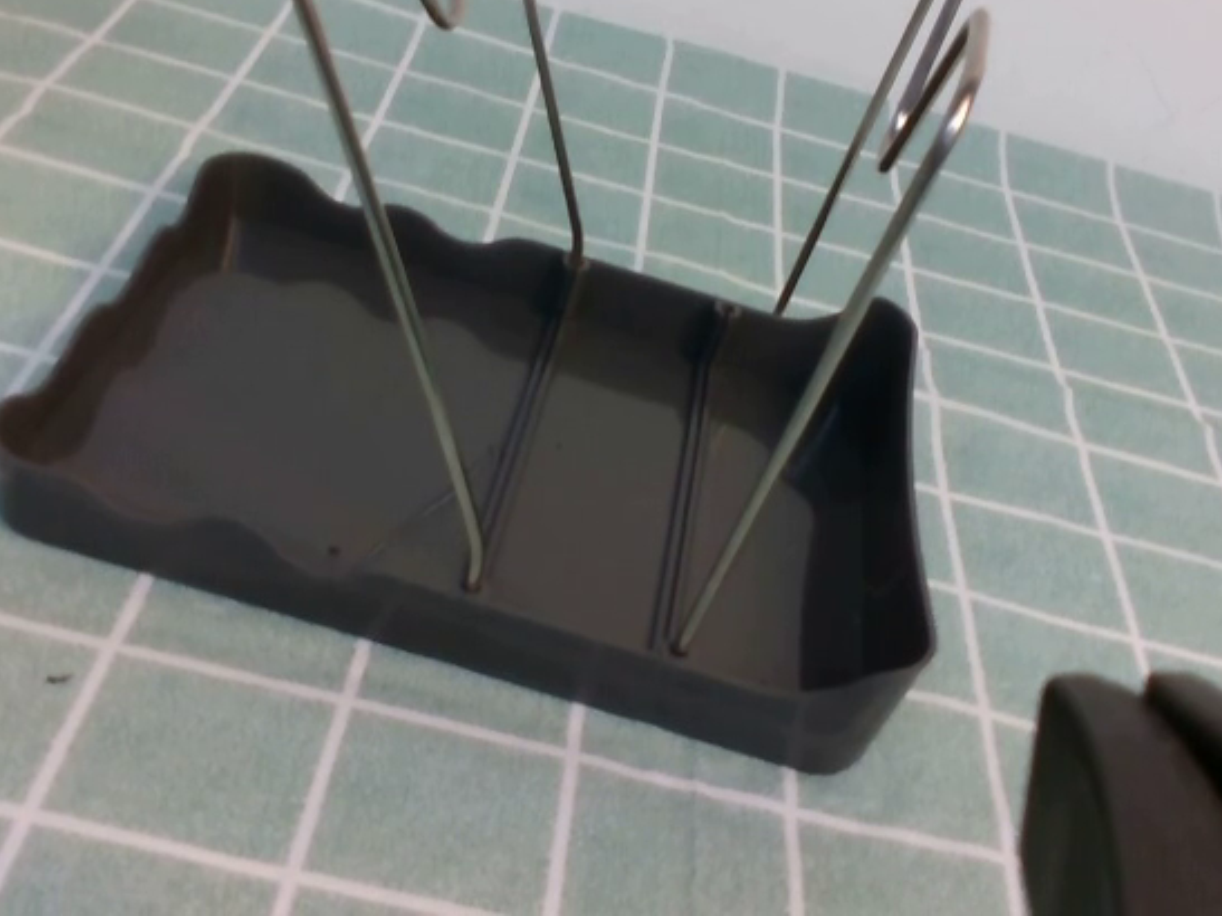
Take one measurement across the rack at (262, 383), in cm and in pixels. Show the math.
Real size ≈ 24.5 cm
Edges: (142, 259), (912, 327)
Size in the image = √((912 - 142)² + (327 - 259)²) = 773 px
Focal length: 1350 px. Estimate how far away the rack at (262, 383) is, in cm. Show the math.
Distance from the camera = focal length × real size / size in the image = 1350 × 24.5 / 773 = 42.8 cm
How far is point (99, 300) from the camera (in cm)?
41.0
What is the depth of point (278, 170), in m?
0.452
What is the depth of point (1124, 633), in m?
0.419
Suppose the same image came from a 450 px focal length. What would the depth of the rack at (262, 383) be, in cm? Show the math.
Distance from the camera = focal length × real size / size in the image = 450 × 24.5 / 773 = 14.3 cm
